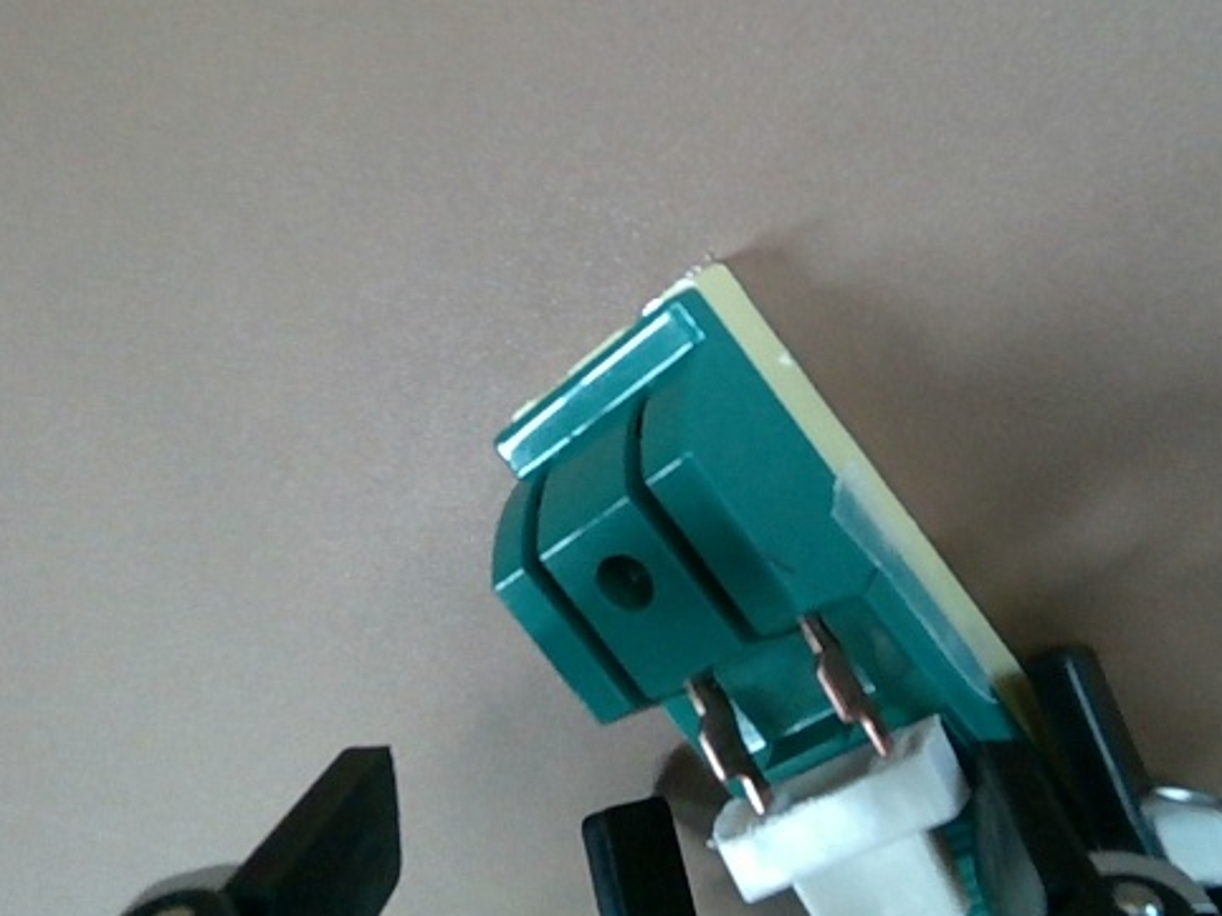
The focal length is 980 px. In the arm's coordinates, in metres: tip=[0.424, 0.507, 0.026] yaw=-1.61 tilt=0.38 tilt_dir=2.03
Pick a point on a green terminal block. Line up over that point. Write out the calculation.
Green terminal block: at (702, 532)
Going straight down, the gripper lands at: (742, 670)
Offset right in the picture ≈ 0.011 m, ignoring height (the point only appears left of the landing spot because of the viewpoint)
Offset up in the picture ≈ 0.050 m
Picture right, in the arm's axes = (cos(yaw), sin(yaw)) = (cos(-1.61), sin(-1.61)) = (-0.039, -0.999)
Picture up, in the arm's axes = (-sin(yaw), cos(yaw)) = (0.999, -0.039)
Move = offset right * picture right + offset up * picture up = 0.011 * (-0.039, -0.999) + 0.050 * (0.999, -0.039) = (0.050, -0.013) m
New position = tip + move = (0.424, 0.507) + (0.050, -0.013) = (0.474, 0.494) m
Distance to move = sqrt(0.050^2 + (-0.013)^2) = 0.052 m
Lined up before the move (within 0.02 m)? 0.052 >= 0.02, so no
